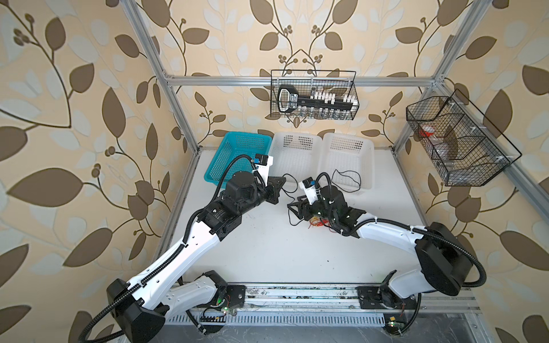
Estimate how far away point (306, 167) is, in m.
1.145
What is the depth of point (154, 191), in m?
0.891
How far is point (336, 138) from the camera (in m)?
1.149
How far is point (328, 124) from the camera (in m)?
1.136
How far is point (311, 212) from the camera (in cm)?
74.9
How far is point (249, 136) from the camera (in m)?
1.171
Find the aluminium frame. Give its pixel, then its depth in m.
(177, 105), 1.028 m
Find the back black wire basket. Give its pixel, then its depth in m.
(295, 94), 0.834 m
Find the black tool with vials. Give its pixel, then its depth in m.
(321, 104), 0.838 m
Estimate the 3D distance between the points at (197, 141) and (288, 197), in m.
0.786
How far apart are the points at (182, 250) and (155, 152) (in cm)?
62.5
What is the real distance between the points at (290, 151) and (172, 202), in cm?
67.3
